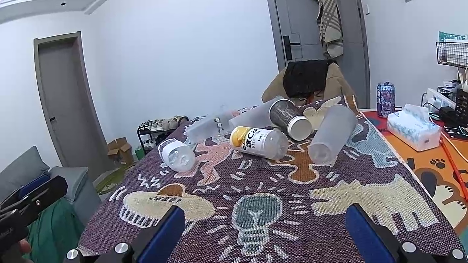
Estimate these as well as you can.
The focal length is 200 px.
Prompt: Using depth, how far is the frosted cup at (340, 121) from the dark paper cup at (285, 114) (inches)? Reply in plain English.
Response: A straight line from the frosted cup at (340, 121) to the dark paper cup at (285, 114) would be 6.2 in long.

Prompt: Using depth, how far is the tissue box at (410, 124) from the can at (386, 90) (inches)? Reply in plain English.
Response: A straight line from the tissue box at (410, 124) to the can at (386, 90) would be 7.8 in long.

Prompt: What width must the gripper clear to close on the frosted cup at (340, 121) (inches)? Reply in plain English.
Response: The frosted cup at (340, 121) has a width of 2.5 in.

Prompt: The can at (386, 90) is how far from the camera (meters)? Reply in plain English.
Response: The can at (386, 90) appears at a camera distance of 0.547 m.

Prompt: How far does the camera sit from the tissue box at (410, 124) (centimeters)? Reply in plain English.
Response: From the viewpoint of this photo, the tissue box at (410, 124) is 40.0 cm away.

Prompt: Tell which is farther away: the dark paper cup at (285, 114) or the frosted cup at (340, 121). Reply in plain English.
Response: Seen from the camera, of the dark paper cup at (285, 114) and the frosted cup at (340, 121) the further one is the dark paper cup.

